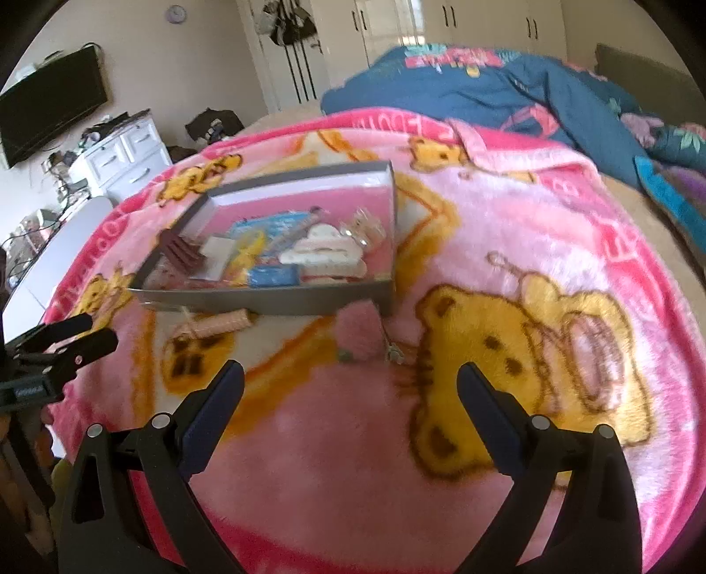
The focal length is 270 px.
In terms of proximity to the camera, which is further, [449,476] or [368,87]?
[368,87]

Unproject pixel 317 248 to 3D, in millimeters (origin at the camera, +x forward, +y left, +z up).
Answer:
(238, 30, 37)

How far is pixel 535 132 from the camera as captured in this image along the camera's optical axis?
39.9 centimetres

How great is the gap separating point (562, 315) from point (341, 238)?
0.204m

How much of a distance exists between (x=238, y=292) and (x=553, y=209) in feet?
1.112

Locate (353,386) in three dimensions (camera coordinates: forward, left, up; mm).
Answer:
(173, -1, -64)

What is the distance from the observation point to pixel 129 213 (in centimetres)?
45.6

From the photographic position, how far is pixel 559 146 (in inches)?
12.30

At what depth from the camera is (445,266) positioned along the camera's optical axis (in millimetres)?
234

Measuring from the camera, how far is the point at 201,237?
35.1cm

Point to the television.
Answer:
(48,110)

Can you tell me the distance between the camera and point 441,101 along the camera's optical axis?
0.403 metres

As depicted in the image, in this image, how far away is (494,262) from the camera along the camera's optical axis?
0.730 feet

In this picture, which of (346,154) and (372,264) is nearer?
(372,264)

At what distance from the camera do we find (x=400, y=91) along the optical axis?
0.434 m

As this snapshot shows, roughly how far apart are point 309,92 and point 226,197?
3066 mm

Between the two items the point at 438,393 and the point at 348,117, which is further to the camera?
the point at 348,117

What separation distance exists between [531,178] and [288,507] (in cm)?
48.4
